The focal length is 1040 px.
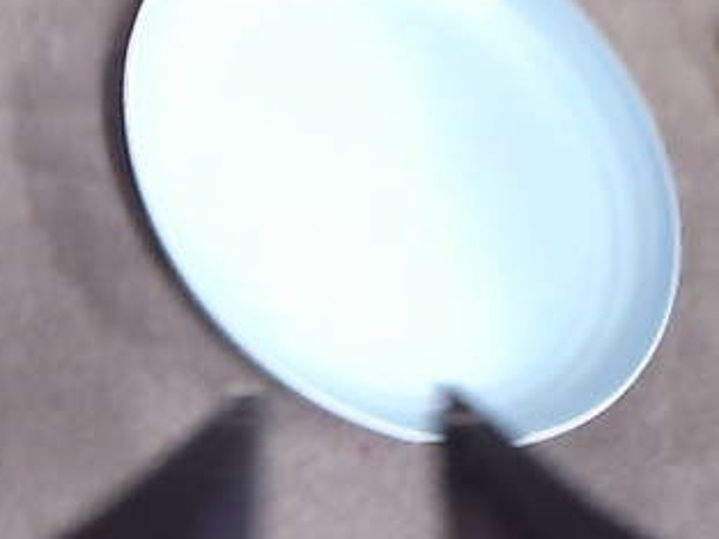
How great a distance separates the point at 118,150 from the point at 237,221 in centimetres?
4.2

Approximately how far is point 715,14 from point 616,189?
15.0cm

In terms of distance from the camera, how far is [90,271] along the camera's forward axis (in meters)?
0.30

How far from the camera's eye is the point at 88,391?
286mm

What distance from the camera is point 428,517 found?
1.050ft

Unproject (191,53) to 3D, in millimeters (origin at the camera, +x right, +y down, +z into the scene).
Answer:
(-55, -70, 335)

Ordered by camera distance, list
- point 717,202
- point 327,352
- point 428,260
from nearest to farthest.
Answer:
point 327,352 < point 428,260 < point 717,202

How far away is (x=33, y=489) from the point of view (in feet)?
0.89

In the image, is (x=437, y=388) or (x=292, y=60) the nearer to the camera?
(x=437, y=388)

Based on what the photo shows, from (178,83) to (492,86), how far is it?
0.12 metres

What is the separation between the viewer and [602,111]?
0.39m

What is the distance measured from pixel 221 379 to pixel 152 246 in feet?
0.15

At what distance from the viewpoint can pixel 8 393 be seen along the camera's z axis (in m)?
0.28

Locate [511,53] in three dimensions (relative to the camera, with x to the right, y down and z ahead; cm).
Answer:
(5.7, -8.2, 39.1)

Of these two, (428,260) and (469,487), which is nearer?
(469,487)

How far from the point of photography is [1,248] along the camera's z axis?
11.42 inches

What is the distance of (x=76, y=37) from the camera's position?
32.5cm

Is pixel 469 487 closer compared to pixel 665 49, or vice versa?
pixel 469 487

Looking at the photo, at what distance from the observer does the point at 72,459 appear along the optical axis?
0.28m

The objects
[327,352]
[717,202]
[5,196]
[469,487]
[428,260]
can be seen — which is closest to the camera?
[469,487]

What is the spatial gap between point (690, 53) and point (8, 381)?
0.32 metres

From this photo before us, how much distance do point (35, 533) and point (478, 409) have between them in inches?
5.30

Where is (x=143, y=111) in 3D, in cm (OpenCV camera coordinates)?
(-6.7, -4.9, 31.9)
